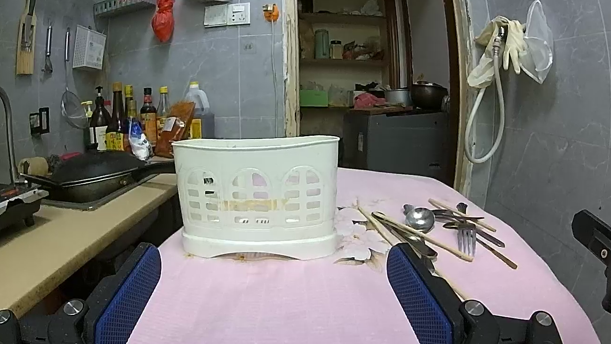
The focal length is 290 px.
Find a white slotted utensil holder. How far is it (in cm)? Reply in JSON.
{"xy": [260, 194], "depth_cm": 30.1}
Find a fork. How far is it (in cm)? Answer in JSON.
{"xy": [467, 239], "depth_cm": 29.8}
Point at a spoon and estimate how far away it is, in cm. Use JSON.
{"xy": [420, 218], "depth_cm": 36.2}
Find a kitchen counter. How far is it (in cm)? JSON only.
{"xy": [34, 253], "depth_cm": 27.1}
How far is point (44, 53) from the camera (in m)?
0.678
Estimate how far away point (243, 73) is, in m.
1.001
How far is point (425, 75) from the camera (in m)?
1.643
